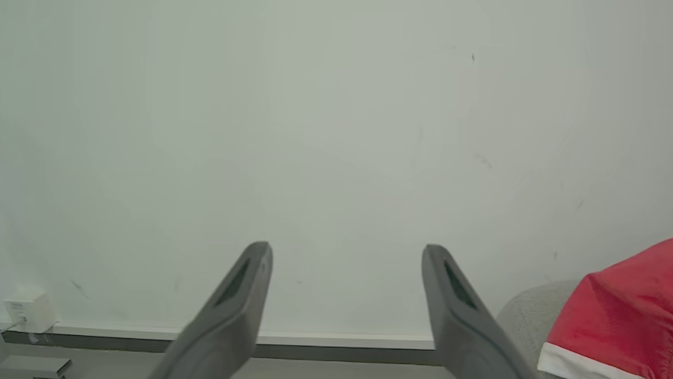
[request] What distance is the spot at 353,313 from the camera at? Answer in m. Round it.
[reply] Somewhere near 0.78 metres.
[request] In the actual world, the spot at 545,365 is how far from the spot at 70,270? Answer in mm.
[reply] I get 988 millimetres.
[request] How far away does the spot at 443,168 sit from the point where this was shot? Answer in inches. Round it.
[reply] Roughly 26 inches from the viewpoint.
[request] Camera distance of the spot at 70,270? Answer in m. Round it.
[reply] I'd estimate 0.88 metres.
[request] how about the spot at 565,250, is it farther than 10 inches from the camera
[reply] Yes
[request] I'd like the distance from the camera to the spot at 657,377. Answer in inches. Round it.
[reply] Maybe 10 inches.
